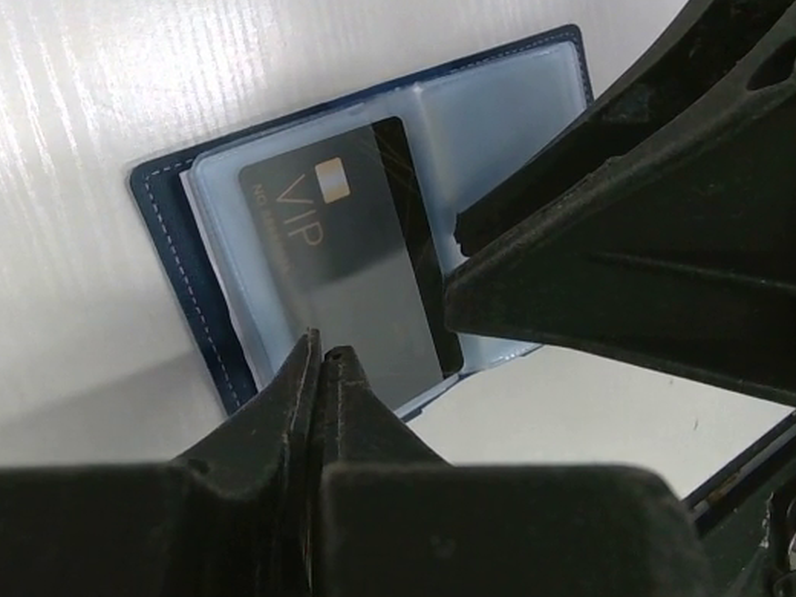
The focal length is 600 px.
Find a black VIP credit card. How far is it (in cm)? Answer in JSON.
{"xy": [334, 204], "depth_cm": 16.9}
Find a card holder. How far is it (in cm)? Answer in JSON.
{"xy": [375, 170], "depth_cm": 17.4}
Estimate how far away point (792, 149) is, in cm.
10.1
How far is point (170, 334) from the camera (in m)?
0.160
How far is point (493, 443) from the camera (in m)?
0.225
